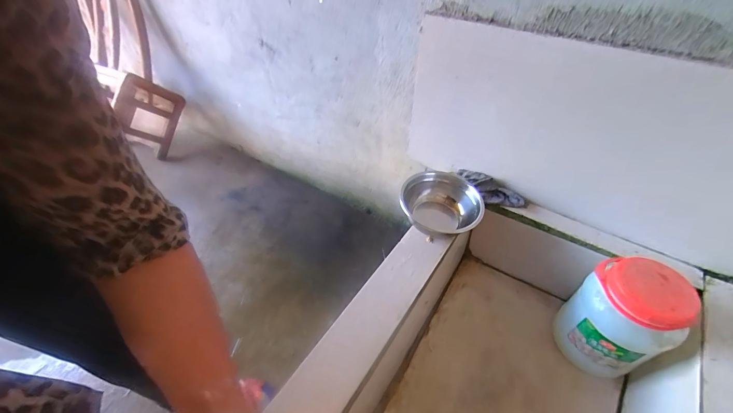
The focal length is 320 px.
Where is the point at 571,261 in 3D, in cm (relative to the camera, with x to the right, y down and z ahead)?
(51.1, 13.8, 78.7)

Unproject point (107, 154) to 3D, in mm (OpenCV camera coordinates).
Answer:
(-180, -36, 219)

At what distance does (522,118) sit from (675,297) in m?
0.47

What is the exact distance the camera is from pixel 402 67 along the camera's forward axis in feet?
2.73

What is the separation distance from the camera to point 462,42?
0.70m

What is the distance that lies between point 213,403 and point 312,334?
0.71 meters

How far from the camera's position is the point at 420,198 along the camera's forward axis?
79.9cm

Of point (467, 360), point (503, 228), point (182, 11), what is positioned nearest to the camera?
point (467, 360)

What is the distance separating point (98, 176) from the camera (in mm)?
213

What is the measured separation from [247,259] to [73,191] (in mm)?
1017

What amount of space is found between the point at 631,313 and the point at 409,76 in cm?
71.1

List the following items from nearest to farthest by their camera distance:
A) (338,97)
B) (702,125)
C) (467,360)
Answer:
(702,125), (467,360), (338,97)

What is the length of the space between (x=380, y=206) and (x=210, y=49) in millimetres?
914

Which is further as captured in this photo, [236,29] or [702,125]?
[236,29]

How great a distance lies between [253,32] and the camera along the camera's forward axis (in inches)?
41.79

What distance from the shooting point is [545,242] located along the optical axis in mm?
800

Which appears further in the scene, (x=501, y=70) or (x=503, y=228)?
(x=503, y=228)

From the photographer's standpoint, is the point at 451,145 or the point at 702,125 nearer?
the point at 702,125

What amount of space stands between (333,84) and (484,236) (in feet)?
2.16

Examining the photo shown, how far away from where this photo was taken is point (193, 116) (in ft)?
5.64

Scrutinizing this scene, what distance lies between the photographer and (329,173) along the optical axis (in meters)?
1.29

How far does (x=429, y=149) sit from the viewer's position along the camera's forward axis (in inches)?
38.05

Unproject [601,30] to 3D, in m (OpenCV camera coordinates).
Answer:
(0.419, -0.313, 0.563)
